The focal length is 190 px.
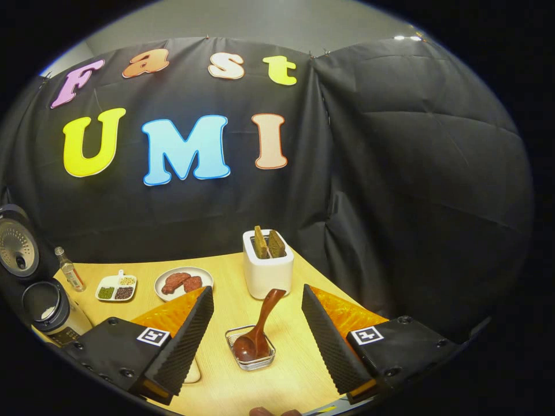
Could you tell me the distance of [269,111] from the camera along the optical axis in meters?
0.778

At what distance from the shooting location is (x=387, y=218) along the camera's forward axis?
2.376 ft

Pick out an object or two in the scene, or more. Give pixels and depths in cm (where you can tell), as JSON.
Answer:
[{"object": "wooden table", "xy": [291, 375]}, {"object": "divided dish", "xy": [116, 288], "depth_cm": 39.3}, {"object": "small bottle", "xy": [68, 270]}, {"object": "white toaster", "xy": [267, 268], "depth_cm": 44.4}, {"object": "small wire chopstick holder", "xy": [235, 336]}, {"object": "cooker", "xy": [42, 303]}]

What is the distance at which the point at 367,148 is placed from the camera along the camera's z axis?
0.758 metres

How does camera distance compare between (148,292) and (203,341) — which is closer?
(203,341)

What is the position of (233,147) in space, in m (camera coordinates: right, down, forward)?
(-0.180, -0.294, 0.735)

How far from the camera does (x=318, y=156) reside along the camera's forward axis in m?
0.926

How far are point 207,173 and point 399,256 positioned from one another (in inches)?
36.66

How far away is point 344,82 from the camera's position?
727 millimetres

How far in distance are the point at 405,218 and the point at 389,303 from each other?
50.5cm

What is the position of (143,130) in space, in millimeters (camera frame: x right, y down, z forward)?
(-515, -357, 523)

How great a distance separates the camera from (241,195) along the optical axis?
798 millimetres

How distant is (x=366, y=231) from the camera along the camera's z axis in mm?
841

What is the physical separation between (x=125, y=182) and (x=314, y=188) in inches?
34.79

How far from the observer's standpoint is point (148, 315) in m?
0.072

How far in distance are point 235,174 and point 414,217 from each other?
78.2 centimetres

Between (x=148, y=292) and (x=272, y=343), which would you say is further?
(x=148, y=292)

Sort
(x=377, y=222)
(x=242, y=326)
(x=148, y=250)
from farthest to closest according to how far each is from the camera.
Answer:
(x=377, y=222) → (x=148, y=250) → (x=242, y=326)
